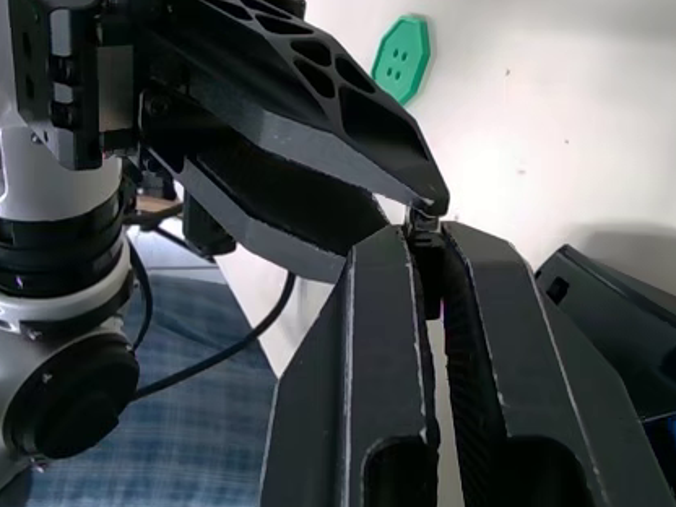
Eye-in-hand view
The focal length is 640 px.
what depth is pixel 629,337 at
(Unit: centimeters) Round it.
Depth: 15 cm.
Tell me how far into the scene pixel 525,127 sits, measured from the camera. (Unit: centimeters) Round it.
23 cm from the camera.
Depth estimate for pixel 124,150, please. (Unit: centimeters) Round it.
14 cm, roughly.
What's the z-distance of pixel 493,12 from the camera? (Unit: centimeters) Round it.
About 26 cm from the camera.
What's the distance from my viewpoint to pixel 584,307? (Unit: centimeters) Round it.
Somewhere near 16 cm.
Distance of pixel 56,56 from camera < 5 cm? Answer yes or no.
no
